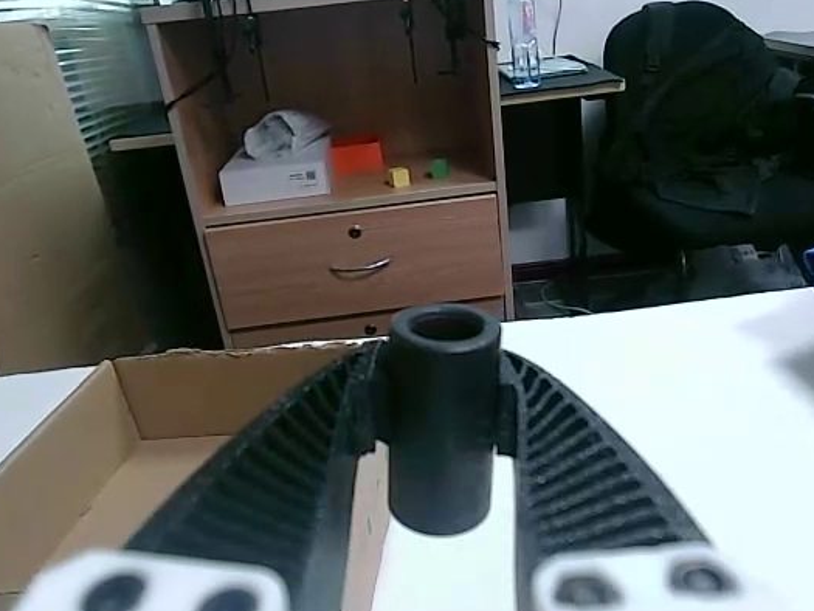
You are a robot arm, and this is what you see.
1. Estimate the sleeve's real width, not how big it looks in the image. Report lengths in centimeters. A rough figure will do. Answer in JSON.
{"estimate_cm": 2}
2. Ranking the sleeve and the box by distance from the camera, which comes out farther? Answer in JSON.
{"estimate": "box"}
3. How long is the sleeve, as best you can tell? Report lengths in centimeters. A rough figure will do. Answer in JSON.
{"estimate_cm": 4}
